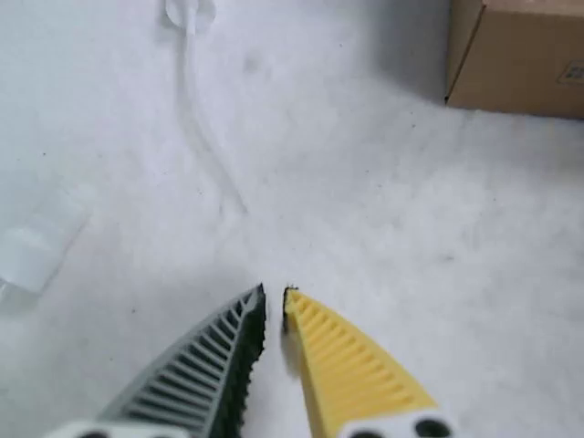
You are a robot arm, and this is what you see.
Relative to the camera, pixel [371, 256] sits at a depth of 192 millimetres.
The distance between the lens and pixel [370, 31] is 227 millimetres.
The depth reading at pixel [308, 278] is 191 millimetres.
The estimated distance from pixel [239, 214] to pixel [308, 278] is 47 millimetres.
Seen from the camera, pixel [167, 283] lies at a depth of 195 millimetres.
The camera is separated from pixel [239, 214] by 203 millimetres.
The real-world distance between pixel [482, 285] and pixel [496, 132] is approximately 78 millimetres.
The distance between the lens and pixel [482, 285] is 185 millimetres.
